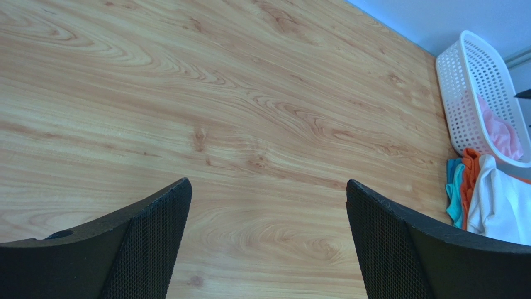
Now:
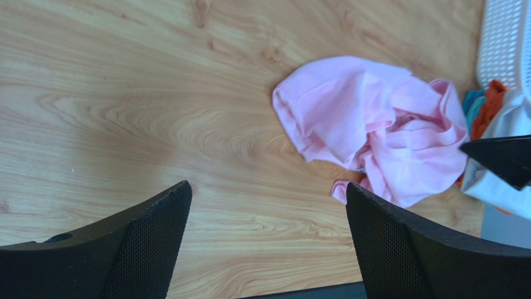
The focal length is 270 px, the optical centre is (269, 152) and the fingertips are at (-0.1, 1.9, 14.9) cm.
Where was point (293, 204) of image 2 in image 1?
[292, 288]
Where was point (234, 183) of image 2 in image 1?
[235, 273]
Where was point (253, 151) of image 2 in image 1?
[250, 242]
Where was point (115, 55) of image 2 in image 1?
[138, 181]
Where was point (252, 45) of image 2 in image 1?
[240, 156]
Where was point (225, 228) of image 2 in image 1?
out of view
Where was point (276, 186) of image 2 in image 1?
[274, 272]
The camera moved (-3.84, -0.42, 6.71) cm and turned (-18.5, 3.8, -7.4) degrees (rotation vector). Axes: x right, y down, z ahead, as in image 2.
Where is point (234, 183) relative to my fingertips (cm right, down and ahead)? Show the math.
Match in image 1: (235, 273)
Lens distortion: small
Corrected for the turn = (235, 273) rotated by (18.5, -3.8, 7.4) degrees = (211, 174)
Parallax in x = 211 - 234 = -23 px
Pixels from centre = 211 - 269 = -58 px
Depth = (focal length · move right - pixels from centre · move ahead) / parallax = (270 · (-3.84) - (-58) · 6.71) / (-23) = (-1036.8 - (-389.18)) / (-23) = -647.62 / (-23) = 28.2 cm
Right of the camera = (x - centre x) · depth / focal length = (234 - 269) · 28.2 / 270 = -3.7 cm
Down from the camera = (y - centre y) · depth / focal length = (183 - 152) · 28.2 / 270 = 3.2 cm
From the fingertips = (right, down, depth) - fingertips = (-3.7, 3.2, 28.2) - (-0.1, 1.9, 14.9) = (-3.6, 1.3, 13.3) cm
If I closed now, would that point be between the fingertips? no
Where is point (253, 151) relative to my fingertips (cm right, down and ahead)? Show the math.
Match in image 1: (250, 242)
Lens distortion: small
Corrected for the turn = (250, 242) rotated by (18.5, -3.8, 7.4) degrees = (228, 148)
Parallax in x = 228 - 253 = -25 px
Pixels from centre = 228 - 269 = -41 px
Depth = (focal length · move right - pixels from centre · move ahead) / parallax = (270 · (-3.84) - (-41) · 6.71) / (-25) = (-1036.8 - (-275.11)) / (-25) = -761.69 / (-25) = 30.5 cm
Right of the camera = (x - centre x) · depth / focal length = (253 - 269) · 30.5 / 270 = -1.8 cm
Down from the camera = (y - centre y) · depth / focal length = (151 - 152) · 30.5 / 270 = -0.1 cm
From the fingertips = (right, down, depth) - fingertips = (-1.8, -0.1, 30.5) - (-0.1, 1.9, 14.9) = (-1.7, -2.0, 15.6) cm
If I closed now, would that point be between the fingertips? no
